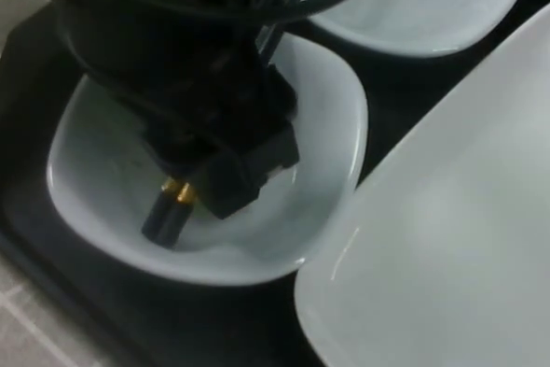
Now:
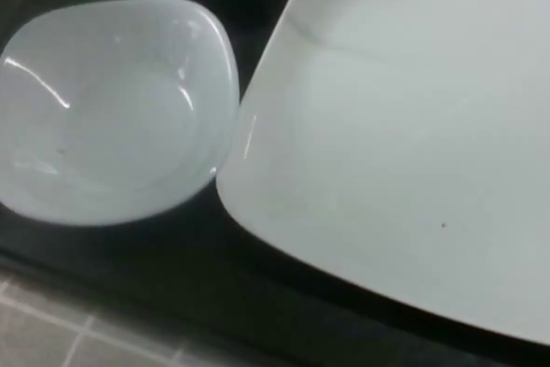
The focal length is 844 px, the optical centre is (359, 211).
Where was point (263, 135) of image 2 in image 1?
[363, 235]
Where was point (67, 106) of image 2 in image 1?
hidden
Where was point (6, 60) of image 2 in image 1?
hidden
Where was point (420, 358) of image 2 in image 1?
out of view
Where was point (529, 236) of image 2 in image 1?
out of view
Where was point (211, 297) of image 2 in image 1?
out of view
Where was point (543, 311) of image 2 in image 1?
out of view
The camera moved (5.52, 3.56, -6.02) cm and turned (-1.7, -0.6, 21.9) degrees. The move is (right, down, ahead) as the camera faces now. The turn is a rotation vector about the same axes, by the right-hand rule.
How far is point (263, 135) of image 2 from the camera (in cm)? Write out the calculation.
Same point in image 1: (363, 235)
Lens distortion: small
With the camera's turn undone = (363, 235) rotated by (1.7, 0.6, -21.9) degrees = (376, 206)
Shift in x = 376 - 263 = 113 px
Pixels from centre = 376 - 359 = 17 px
Depth = (focal length * move right - pixels from centre * move ahead) / shift = (844 * 5.52 - 17 * (-6.02)) / 113 = (4658.88 - (-102.34)) / 113 = 4761.22 / 113 = 42.1 cm
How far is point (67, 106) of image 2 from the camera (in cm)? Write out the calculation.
Same point in image 1: hidden, so can't triangulate
Depth ≈ 44.6 cm
